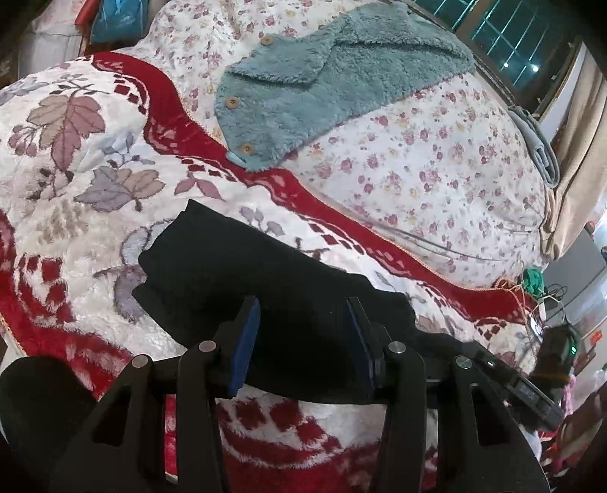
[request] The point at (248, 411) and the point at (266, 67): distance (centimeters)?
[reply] 56
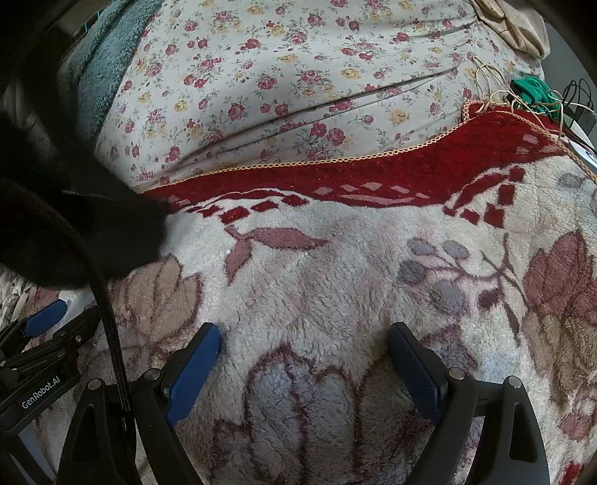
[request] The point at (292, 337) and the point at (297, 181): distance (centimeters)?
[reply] 19
